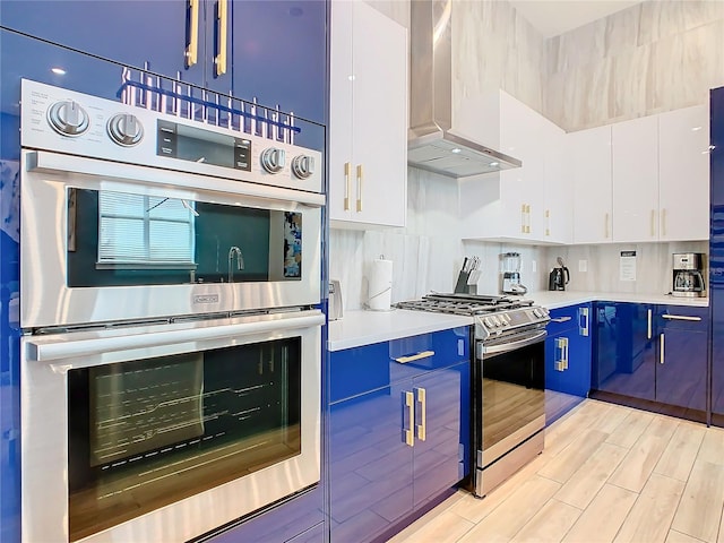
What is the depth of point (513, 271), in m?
3.574
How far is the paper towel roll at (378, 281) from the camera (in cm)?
231.4
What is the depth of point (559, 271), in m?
4.025
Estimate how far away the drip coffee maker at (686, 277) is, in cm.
333.8
